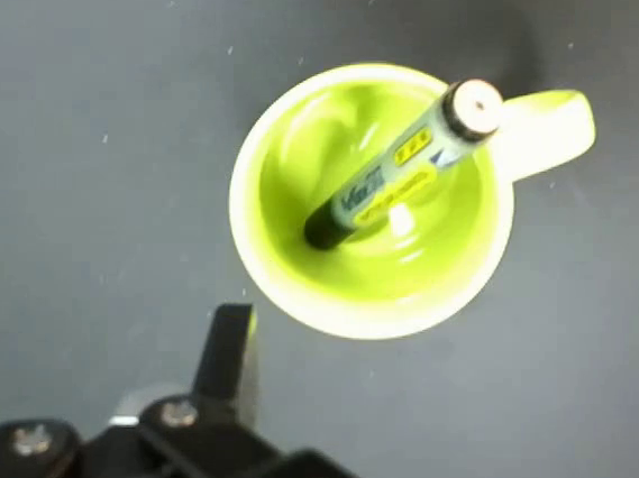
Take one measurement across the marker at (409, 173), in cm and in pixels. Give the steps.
True span ≈ 1.7 cm
Edges: (386, 148), (423, 188)
Apparent span = √((423 − 386)² + (188 − 148)²) = 54 px
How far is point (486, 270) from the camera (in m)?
0.261
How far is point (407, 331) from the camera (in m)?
0.258
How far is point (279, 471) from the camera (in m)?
0.095
